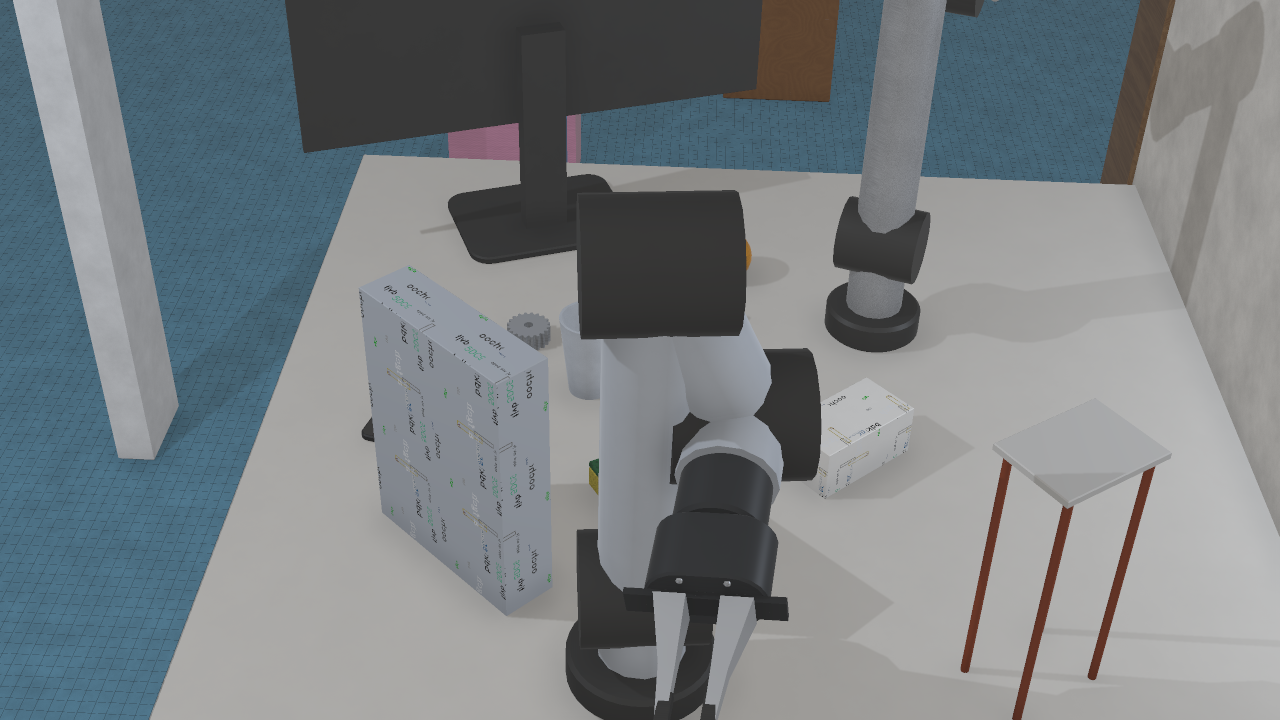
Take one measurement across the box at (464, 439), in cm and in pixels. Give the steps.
Actual span: about 29.9 cm
Opposite edges: (449, 292), (481, 594)
Span in pixels = sqrt((481 - 449)^2 + (594 - 292)^2) = 304 px
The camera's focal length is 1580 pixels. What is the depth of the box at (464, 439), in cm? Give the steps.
Depth = focal length * actual span / span in pixels = 1580 * 29.9 / 304 = 155.4 cm
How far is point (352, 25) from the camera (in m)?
1.83
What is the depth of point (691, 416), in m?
1.19
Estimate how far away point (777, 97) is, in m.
4.22
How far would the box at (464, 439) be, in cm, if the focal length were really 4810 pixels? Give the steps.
Depth = focal length * actual span / span in pixels = 4810 * 29.9 / 304 = 473.1 cm
